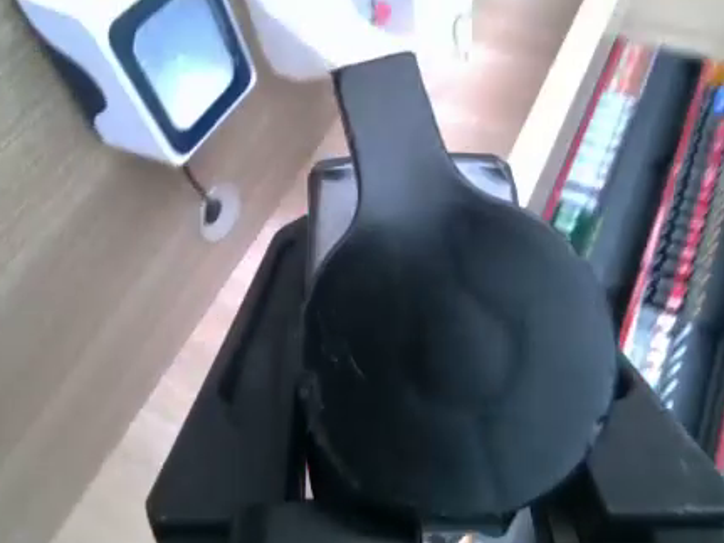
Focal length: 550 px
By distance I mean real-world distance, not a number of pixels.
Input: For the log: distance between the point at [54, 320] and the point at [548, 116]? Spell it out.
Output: thirty-eight centimetres
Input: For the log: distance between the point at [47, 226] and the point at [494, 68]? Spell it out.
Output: fifty centimetres
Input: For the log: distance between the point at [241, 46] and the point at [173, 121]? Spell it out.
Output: seven centimetres
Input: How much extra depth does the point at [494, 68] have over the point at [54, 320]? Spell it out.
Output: twenty-five centimetres
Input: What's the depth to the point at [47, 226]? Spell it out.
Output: thirty-five centimetres
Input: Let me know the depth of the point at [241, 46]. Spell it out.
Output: thirty-six centimetres
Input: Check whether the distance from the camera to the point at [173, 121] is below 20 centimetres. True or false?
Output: false
